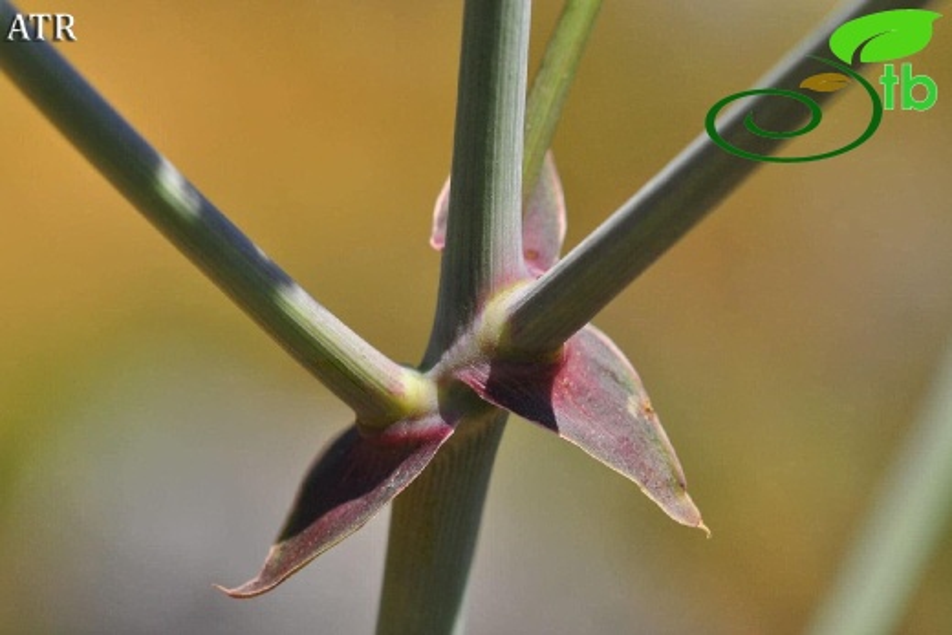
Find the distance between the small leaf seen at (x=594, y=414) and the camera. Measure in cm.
9.7
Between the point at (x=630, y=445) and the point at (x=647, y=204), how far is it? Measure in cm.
1.6
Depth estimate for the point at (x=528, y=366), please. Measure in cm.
9.7
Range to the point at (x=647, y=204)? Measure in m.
0.084
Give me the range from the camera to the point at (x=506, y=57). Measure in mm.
92
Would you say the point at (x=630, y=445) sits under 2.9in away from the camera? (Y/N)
N
